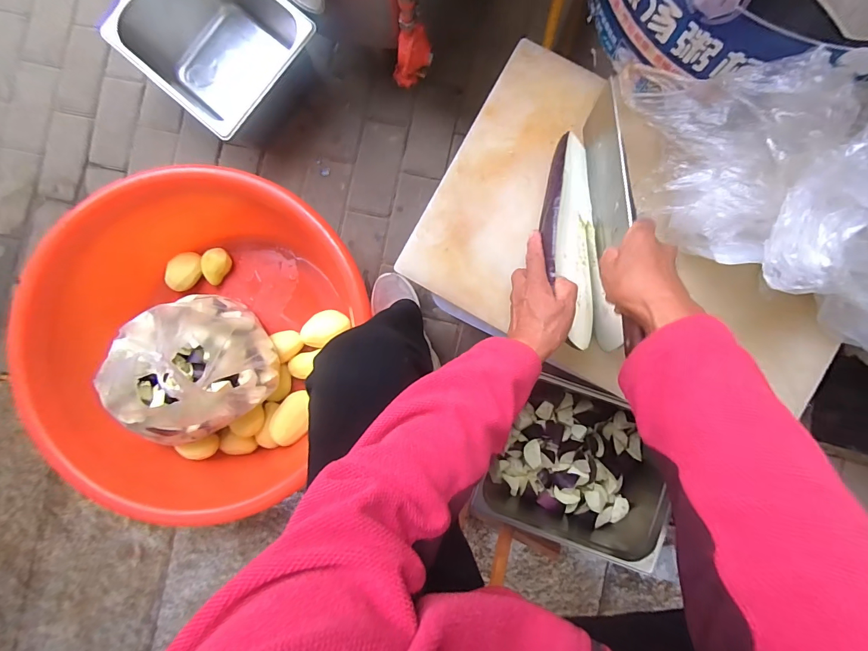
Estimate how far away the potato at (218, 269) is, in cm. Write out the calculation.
Endpoints: (216, 247), (216, 286)
Actual size ≈ 8.3 cm
Size in pixels = 286 − 247 = 39 px
Focal length ≈ 390 px
Depth = focal length × actual size / size in pixels = 390 × 8.3 / 39 = 83.0 cm
